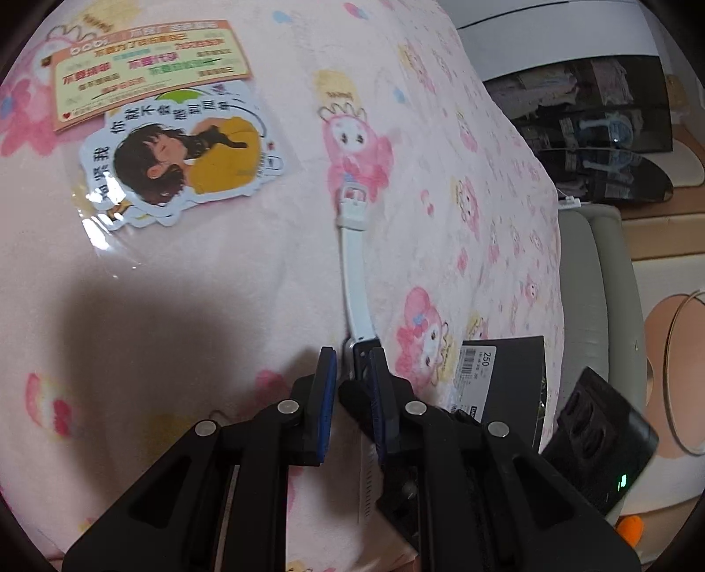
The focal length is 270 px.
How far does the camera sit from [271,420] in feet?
0.227

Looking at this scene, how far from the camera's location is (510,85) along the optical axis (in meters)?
1.106

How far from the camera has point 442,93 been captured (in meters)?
0.307

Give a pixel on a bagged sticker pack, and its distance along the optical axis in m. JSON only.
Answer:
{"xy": [176, 154], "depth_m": 0.083}

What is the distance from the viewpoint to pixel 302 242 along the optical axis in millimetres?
131

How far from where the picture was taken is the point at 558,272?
86.4 cm

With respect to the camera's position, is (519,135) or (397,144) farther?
(519,135)

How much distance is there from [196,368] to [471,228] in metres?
0.316

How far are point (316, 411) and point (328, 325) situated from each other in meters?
0.067

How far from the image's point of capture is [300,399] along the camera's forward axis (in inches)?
3.26

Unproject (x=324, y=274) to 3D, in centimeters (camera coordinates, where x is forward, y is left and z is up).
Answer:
(14.1, 1.4, 0.7)

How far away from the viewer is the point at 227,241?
4.04 inches

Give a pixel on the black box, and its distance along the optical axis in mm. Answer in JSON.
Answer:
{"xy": [511, 374], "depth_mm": 235}

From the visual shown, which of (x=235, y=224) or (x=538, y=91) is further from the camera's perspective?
(x=538, y=91)

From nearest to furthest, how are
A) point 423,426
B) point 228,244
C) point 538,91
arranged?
1. point 423,426
2. point 228,244
3. point 538,91

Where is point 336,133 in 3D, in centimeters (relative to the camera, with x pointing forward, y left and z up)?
(15.1, 0.9, 9.6)

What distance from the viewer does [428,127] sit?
24.5 cm

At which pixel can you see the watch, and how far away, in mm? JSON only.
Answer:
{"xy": [355, 264], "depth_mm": 157}

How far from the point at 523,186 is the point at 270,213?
922mm

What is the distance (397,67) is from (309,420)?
0.308 m
